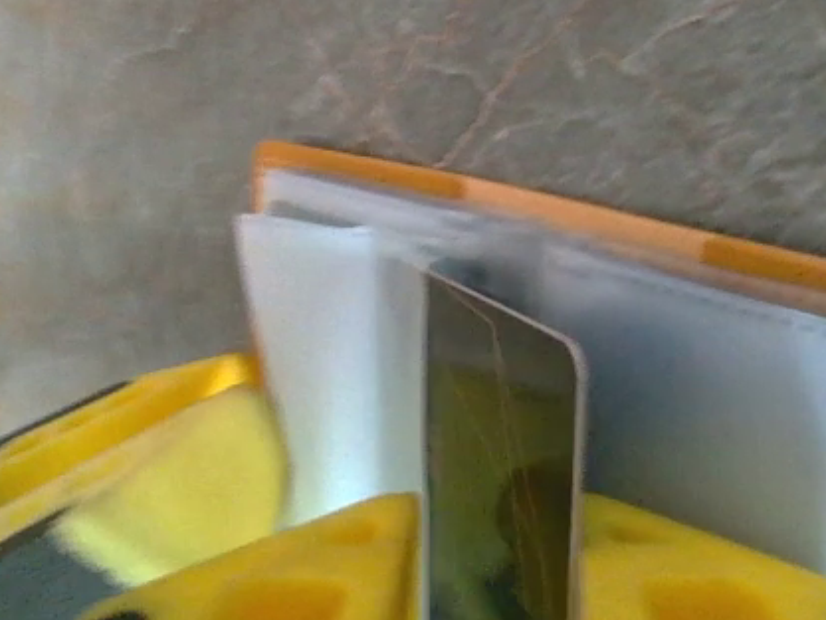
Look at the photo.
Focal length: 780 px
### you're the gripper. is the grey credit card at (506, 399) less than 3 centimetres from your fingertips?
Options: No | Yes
Yes

